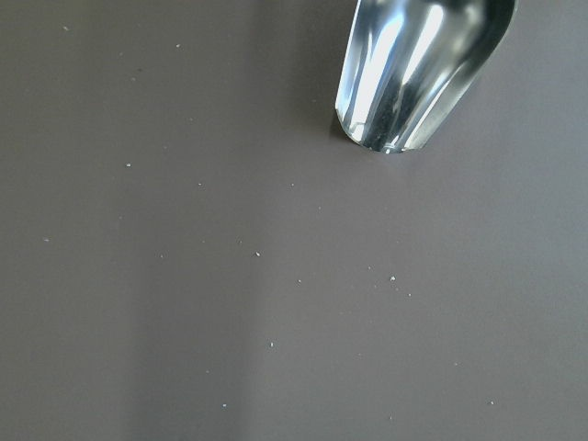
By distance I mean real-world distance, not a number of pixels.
> Give me the direct distance from the point at (480,102) to the point at (404,73).
Approx. 6.6 centimeters
> The point at (508,368) to the point at (140,296), how far?
Approx. 28.3 centimeters
> How far is the point at (171,161) from where the picture was taken?
Approx. 31.7 centimeters
> The point at (171,161) to the point at (409,204), how far?
Approx. 18.0 centimeters
> Where along the depth axis is the point at (140,296), counting from the camera?
Approx. 32.2 centimeters
> Please report the distance between the lens and the point at (404,73).
Approx. 28.7 centimeters
> What's the camera's distance to the point at (480,102)?
Approx. 31.0 centimeters
